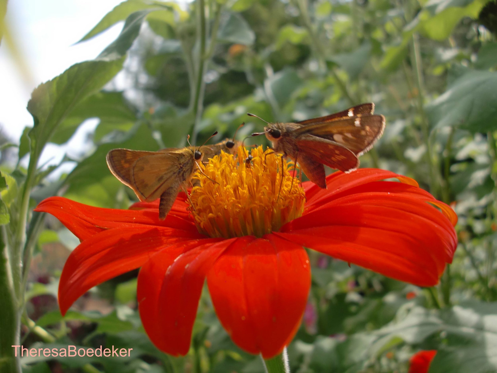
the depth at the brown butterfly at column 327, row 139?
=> I'd say 97mm.
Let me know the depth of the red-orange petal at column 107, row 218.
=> 93mm or so.
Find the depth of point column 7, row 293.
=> Maybe 82mm.
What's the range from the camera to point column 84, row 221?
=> Close to 90mm.
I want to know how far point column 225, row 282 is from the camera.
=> Depth: 69mm.
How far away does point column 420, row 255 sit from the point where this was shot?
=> Maybe 72mm.
